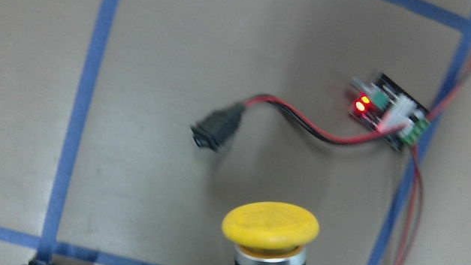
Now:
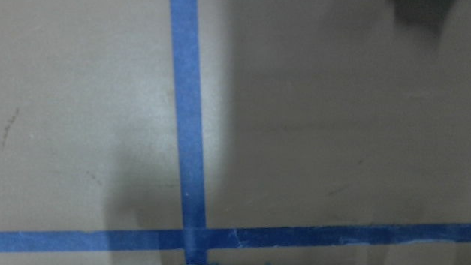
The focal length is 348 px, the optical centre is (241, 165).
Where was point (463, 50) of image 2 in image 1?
[224, 180]
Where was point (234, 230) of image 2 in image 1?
[72, 246]
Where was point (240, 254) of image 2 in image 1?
[72, 262]
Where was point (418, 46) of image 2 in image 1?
[200, 171]
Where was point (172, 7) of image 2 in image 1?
[68, 115]
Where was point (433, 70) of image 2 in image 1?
[206, 186]
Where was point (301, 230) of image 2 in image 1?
[114, 256]
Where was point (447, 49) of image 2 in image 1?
[215, 176]
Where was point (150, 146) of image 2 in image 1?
[35, 183]
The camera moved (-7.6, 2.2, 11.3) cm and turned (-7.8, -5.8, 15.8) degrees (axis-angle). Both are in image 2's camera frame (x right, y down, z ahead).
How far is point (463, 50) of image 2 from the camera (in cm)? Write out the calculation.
Same point in image 1: (224, 180)
Lens distortion: small
Without the rotation = (224, 180) rotated by (7.8, 5.8, -15.8) degrees = (257, 132)
Parallax in x = 257 - 463 = -206 px
Pixels from centre = 257 - 241 = 16 px
Depth = (focal length * move right - pixels from centre * move ahead) / parallax = (348 * (-7.6) - 16 * 11.3) / (-206) = (-2644.8 - 180.8) / (-206) = -2825.6 / (-206) = 13.7 cm
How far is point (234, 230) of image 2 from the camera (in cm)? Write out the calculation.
Same point in image 1: (72, 246)
Lens distortion: small
Without the rotation = (72, 246) rotated by (7.8, 5.8, -15.8) degrees = (137, 231)
Parallax in x = 137 - 234 = -97 px
Pixels from centre = 137 - 241 = -104 px
Depth = (focal length * move right - pixels from centre * move ahead) / parallax = (348 * (-7.6) - (-104) * 11.3) / (-97) = (-2644.8 - (-1175.2)) / (-97) = -1469.6 / (-97) = 15.2 cm
